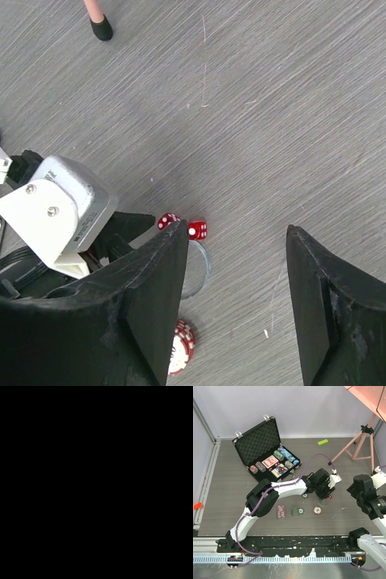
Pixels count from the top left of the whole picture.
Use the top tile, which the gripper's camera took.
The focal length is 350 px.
**If I wanted my jaws lined up with the dice at [197, 230], how far would I slide sideways? Give it in cm. No need to be exact. Spell it out.**
Left four centimetres

**How far must you still advance to be level with the dice at [197, 230]? Give it in cm. No need to be exact. Spell it out.**
Ten centimetres

